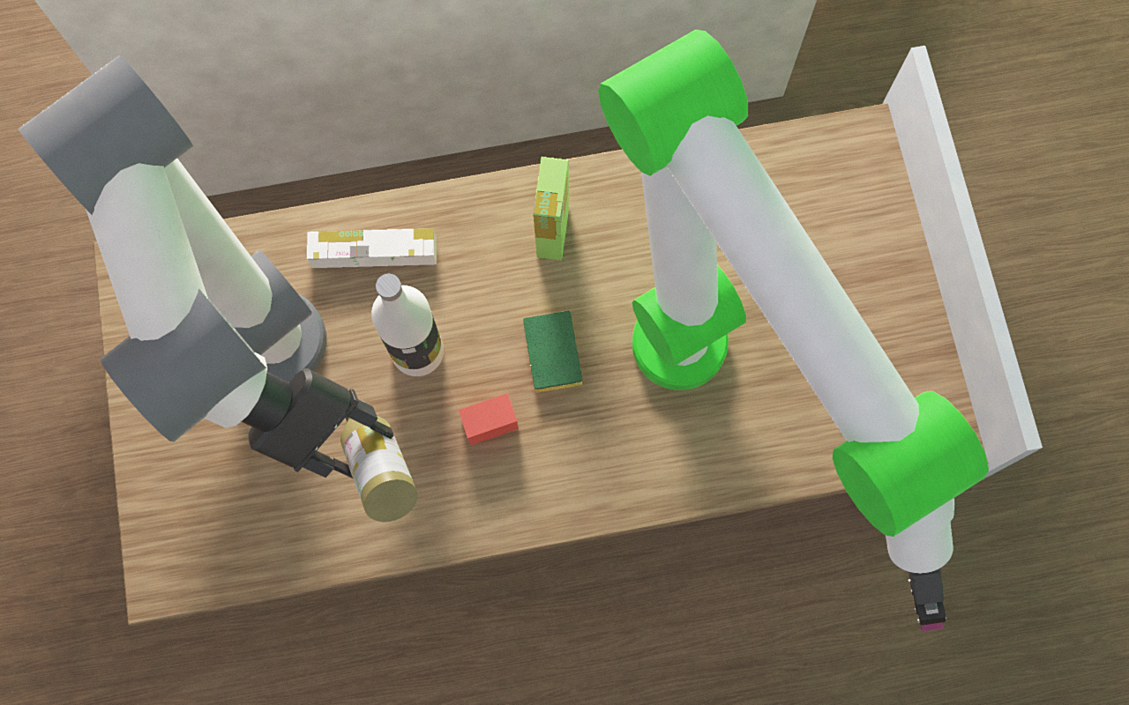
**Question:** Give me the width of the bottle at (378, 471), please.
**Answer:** 0.06 m

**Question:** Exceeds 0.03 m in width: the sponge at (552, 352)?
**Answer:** yes

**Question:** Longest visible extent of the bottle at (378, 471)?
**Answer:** 0.12 m

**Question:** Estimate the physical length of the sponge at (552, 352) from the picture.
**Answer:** 0.11 m

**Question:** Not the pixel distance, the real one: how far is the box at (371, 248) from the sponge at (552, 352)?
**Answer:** 0.30 m

